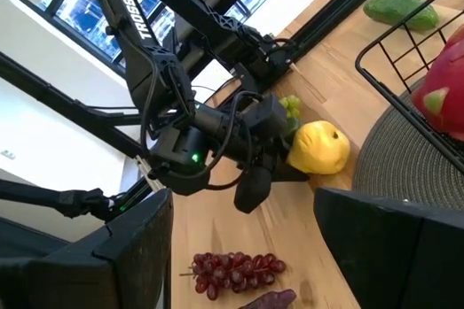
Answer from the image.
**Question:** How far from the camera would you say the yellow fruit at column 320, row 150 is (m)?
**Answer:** The camera is 0.372 metres from the yellow fruit at column 320, row 150.

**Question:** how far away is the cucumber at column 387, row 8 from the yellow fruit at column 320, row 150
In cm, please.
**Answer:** Around 29.3 centimetres.

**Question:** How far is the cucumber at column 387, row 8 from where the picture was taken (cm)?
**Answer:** The cucumber at column 387, row 8 sits about 47.0 centimetres away.

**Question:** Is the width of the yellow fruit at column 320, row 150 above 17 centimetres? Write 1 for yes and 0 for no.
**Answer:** 0

